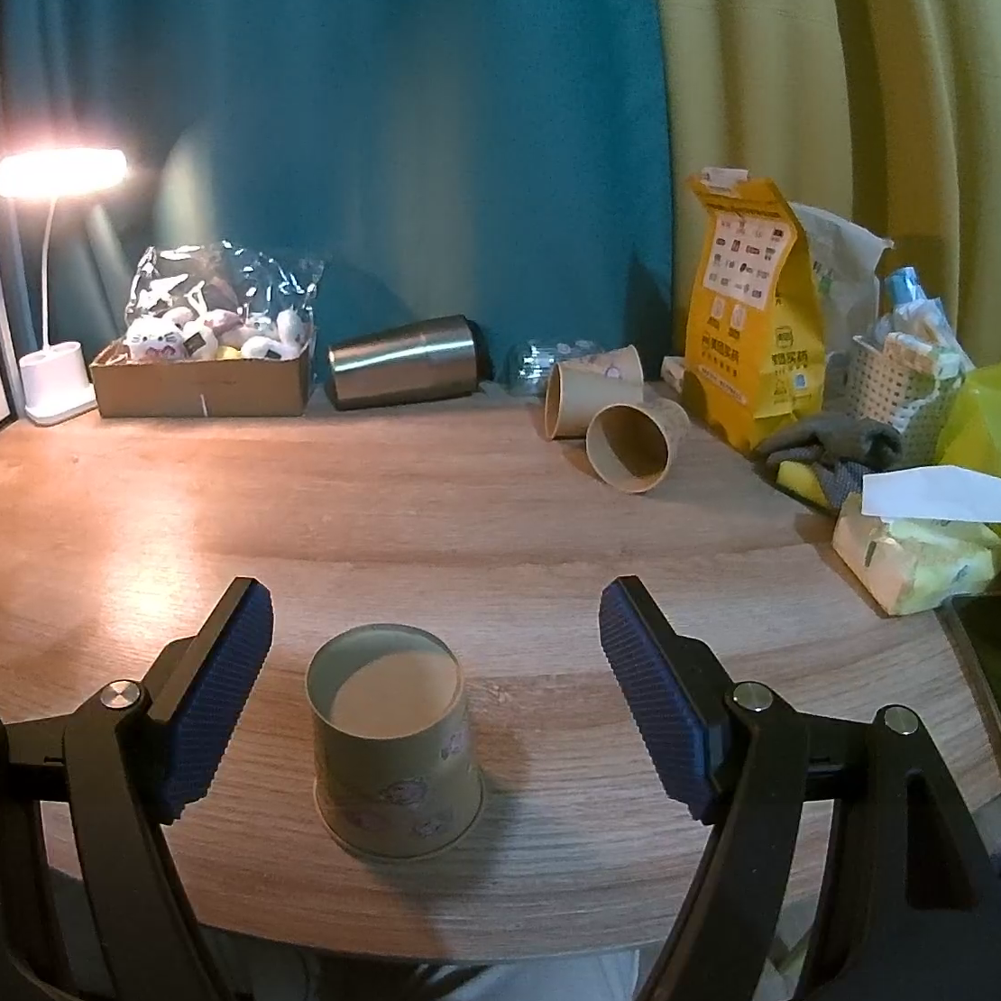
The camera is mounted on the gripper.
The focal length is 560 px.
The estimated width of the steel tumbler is 0.08 m.
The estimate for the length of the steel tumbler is 0.16 m.
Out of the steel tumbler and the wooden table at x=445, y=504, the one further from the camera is the steel tumbler.
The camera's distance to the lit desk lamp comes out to 0.57 m.
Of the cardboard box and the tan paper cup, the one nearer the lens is the tan paper cup.
